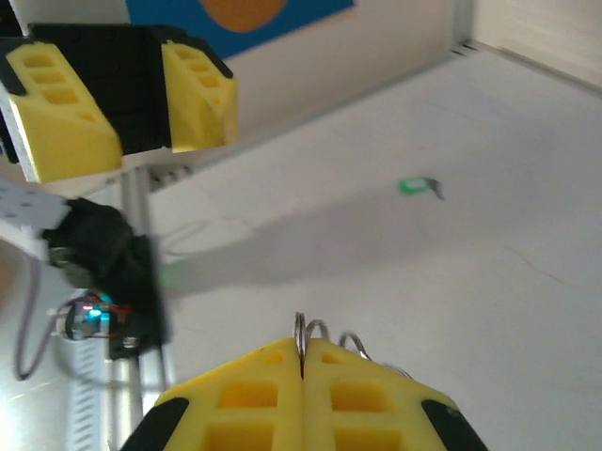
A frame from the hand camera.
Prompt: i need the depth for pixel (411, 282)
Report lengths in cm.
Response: Around 42.5 centimetres.

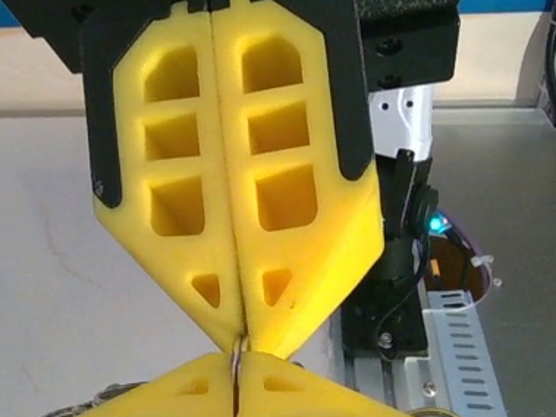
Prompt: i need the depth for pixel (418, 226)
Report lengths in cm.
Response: Around 48.7 centimetres.

